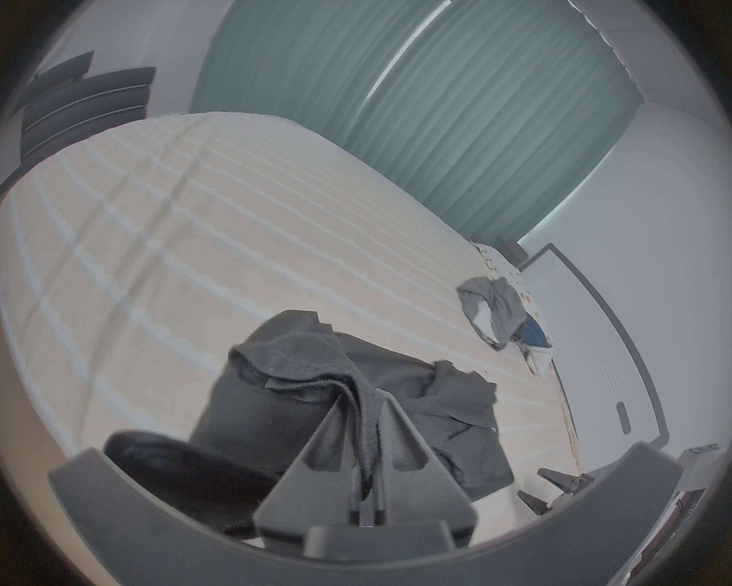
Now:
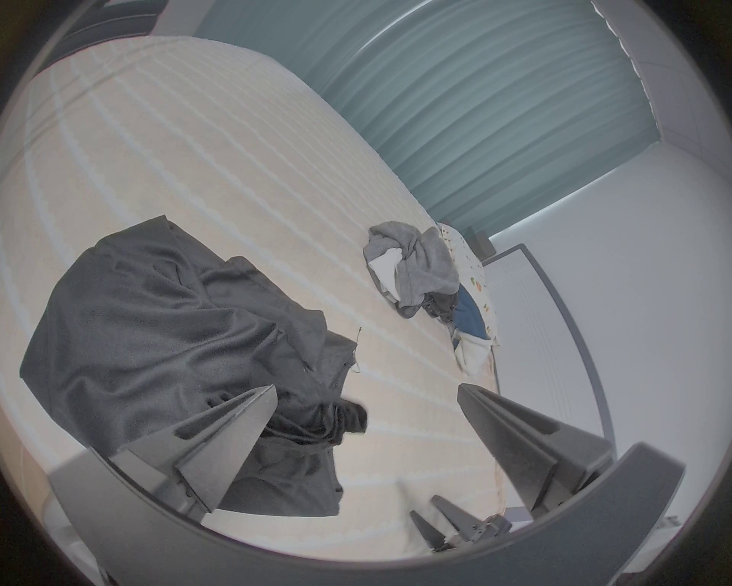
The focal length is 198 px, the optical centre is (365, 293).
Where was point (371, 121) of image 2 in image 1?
[393, 161]
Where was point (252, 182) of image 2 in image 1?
[398, 289]
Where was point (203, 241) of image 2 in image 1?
[412, 354]
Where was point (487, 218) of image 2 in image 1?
[512, 224]
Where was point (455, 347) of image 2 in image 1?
[526, 358]
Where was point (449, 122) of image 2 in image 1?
[462, 148]
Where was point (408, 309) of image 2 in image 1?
[502, 346]
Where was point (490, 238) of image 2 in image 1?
[518, 242]
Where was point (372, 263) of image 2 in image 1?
[475, 321]
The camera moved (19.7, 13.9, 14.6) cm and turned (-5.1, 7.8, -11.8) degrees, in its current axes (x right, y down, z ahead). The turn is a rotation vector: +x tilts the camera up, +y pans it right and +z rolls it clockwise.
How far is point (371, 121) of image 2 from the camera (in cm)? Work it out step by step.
In image 1: (393, 161)
Lens distortion: too large to triangulate
Depth by eye ~ 109.4 cm
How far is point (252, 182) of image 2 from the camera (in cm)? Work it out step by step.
In image 1: (398, 289)
Lens distortion: too large to triangulate
Depth by eye ~ 26.2 cm
